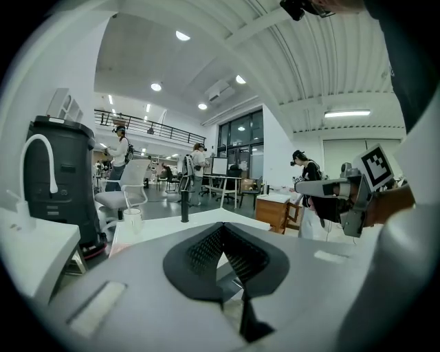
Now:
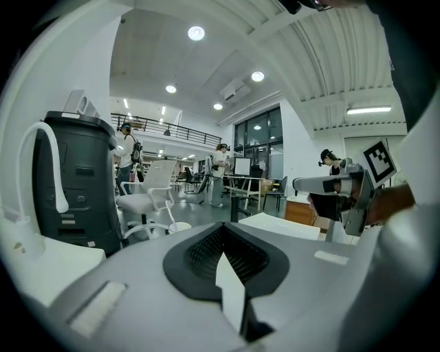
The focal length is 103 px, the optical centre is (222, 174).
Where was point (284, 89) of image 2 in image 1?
[261, 93]
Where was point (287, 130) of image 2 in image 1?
[267, 132]
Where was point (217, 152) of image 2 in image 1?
[198, 153]
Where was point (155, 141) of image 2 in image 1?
[138, 139]
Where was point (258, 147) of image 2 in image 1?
[241, 148]
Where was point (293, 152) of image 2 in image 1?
[273, 153]
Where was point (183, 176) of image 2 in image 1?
[164, 175]
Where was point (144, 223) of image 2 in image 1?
[120, 218]
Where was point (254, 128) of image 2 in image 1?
[238, 129]
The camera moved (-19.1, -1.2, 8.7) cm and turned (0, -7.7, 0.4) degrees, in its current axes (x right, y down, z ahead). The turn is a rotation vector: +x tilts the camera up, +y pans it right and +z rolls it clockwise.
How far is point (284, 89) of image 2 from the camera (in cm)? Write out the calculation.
Match in image 1: (261, 93)
Lens distortion: too large to triangulate
Estimated depth ≈ 133.9 cm
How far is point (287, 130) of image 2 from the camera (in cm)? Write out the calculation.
Match in image 1: (267, 132)
Lens distortion: too large to triangulate
Estimated depth ≈ 374.5 cm
